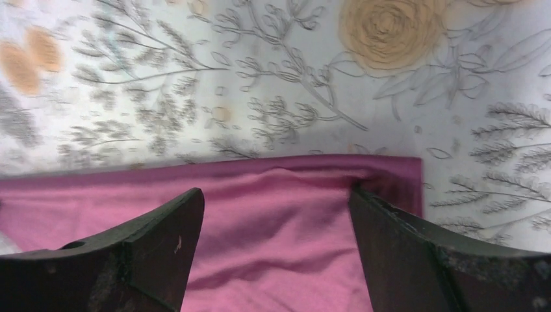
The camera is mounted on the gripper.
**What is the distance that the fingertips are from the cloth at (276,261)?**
about 6.4 cm

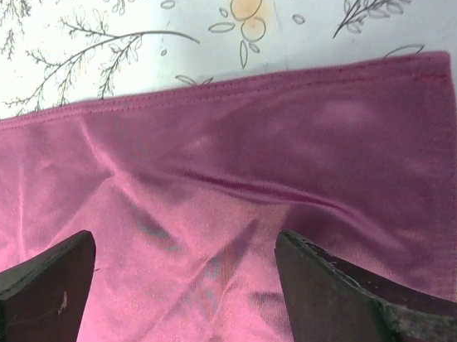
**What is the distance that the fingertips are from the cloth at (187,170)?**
about 3.5 cm

